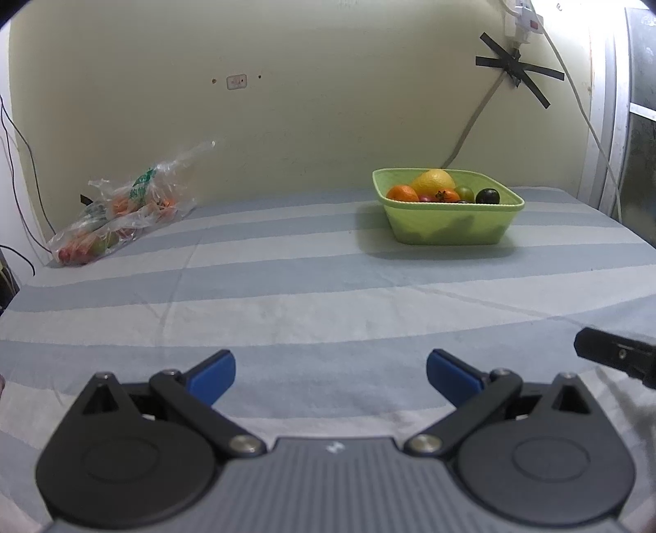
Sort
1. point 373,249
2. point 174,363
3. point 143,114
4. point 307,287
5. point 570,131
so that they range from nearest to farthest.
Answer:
point 174,363, point 307,287, point 373,249, point 143,114, point 570,131

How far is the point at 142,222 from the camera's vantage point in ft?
1.35

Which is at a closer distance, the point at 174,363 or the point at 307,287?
the point at 174,363

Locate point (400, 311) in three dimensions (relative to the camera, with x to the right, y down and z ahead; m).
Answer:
(0.053, 0.024, 0.241)

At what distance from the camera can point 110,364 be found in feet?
0.66

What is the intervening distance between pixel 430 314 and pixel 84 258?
487 mm

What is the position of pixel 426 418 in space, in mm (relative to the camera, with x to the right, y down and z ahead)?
(54, 80, 162)

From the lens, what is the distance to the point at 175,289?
0.29 m

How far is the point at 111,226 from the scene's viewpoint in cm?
37.4

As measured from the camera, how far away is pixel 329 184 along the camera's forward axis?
1.714ft

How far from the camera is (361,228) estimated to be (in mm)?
373

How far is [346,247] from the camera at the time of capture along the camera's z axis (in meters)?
0.34

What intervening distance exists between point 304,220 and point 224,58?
31.4 centimetres

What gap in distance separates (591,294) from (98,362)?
476 millimetres

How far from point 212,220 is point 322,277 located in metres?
0.26

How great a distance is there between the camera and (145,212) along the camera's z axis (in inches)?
16.28

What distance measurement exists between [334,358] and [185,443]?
153 mm

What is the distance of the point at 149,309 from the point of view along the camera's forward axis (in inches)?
10.29

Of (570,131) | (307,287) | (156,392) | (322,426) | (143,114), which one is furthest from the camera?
(570,131)

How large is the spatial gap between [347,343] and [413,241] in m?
0.16

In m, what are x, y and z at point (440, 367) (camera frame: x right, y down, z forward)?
(0.042, 0.034, 0.113)

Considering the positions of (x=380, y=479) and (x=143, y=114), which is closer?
(x=380, y=479)

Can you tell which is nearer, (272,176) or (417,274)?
(417,274)
